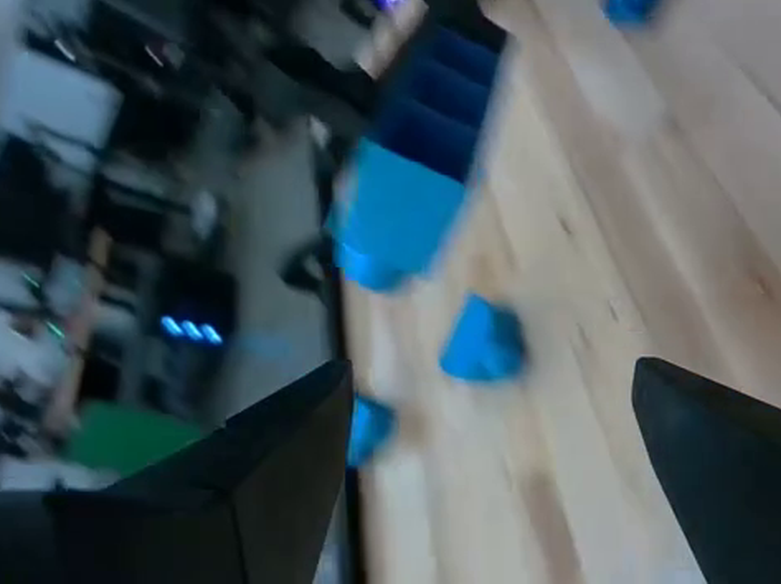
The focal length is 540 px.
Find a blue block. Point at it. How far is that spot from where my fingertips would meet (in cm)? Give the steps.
Where the fingertips would meet: at (492, 385), depth: about 11.0 cm
Blue block: at (482, 358), depth: about 39.0 cm
Ahead = object depth - fingertip depth = 39.0 - 11.0 = 28.0 cm
Right of the fingertips: about 1.9 cm
Down from the fingertips: about 3.0 cm
Total distance = sqrt(ahead^2 + right^2 + down^2) = sqrt(28.0^2 + 1.9^2 + 3.0^2) = 28.2 cm
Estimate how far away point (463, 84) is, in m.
0.206
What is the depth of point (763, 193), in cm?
29.0
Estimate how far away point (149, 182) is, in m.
3.808
